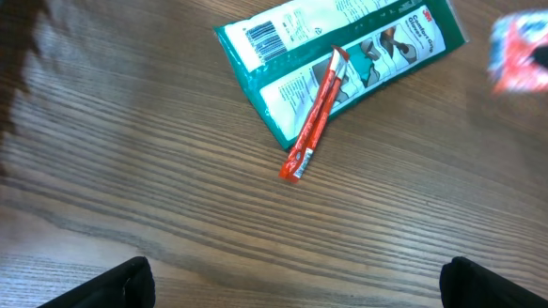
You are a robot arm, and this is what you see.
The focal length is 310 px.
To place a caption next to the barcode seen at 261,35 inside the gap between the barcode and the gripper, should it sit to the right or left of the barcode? Right.
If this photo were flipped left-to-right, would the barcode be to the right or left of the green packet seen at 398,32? Right.
